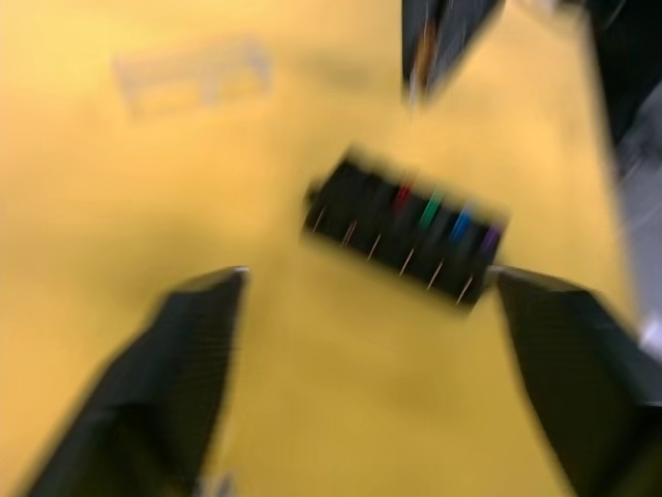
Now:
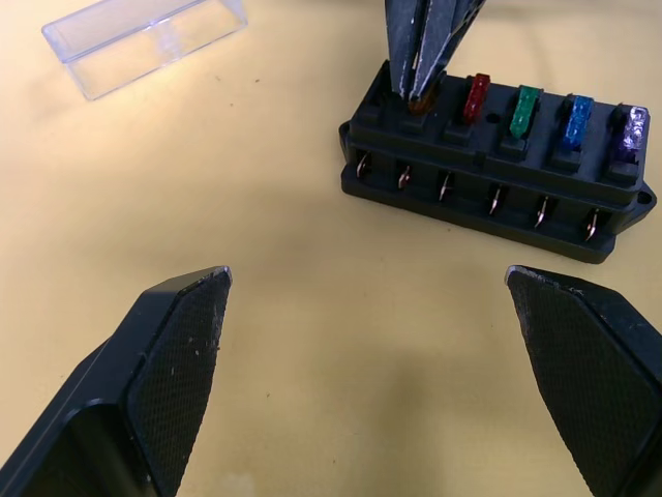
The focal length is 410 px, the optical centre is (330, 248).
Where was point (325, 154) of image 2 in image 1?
[303, 215]
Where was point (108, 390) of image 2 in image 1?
on the gripper
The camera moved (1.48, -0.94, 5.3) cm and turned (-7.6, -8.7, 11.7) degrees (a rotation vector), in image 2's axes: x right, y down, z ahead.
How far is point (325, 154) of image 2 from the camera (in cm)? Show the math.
Same point in image 1: (303, 215)
Lens distortion: small
Corrected for the turn = (303, 215) rotated by (7.6, 8.7, -11.7) degrees = (353, 160)
Shift in x = 353 - 325 = 28 px
Pixels from centre = 353 - 330 = 23 px
Depth = (focal length * move right - pixels from centre * move ahead) / shift = (410 * 1.48 - 23 * 5.3) / 28 = (606.8 - 121.9) / 28 = 484.9 / 28 = 17.3 cm
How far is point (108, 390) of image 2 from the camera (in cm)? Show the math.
Same point in image 1: it moves with the camera, so can't triangulate
Estimated depth ≈ 5.5 cm
